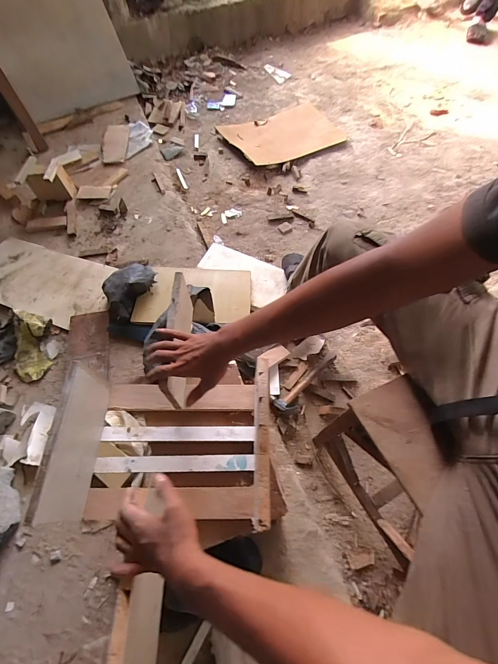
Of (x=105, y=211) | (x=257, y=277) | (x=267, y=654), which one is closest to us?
(x=267, y=654)

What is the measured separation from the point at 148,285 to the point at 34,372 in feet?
1.396

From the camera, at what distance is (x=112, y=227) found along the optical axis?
1.234 meters

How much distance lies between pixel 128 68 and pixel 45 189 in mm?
952

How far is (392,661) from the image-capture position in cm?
22.6

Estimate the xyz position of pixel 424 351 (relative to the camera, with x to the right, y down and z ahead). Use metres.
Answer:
(0.269, 0.029, 0.481)

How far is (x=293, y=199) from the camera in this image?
4.370 ft

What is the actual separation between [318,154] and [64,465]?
1.569 metres

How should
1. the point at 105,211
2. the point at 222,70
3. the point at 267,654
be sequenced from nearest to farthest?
the point at 267,654, the point at 105,211, the point at 222,70

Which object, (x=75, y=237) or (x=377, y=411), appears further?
(x=75, y=237)

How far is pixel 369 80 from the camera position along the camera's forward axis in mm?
1752

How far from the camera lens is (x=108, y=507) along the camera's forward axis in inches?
23.97

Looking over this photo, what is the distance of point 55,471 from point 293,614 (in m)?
0.410

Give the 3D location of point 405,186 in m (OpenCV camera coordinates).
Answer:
(0.690, -0.643, 1.356)

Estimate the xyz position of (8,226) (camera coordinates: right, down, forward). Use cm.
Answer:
(-97.0, -43.0, 125.6)

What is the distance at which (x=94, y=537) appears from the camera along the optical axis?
76.8 centimetres

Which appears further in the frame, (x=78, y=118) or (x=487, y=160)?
(x=78, y=118)

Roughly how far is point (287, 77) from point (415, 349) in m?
2.040

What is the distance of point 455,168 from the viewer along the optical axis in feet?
4.567

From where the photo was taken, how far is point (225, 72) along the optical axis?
1781 millimetres

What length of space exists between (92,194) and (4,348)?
71.9 centimetres

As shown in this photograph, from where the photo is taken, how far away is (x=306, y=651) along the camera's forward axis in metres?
0.256
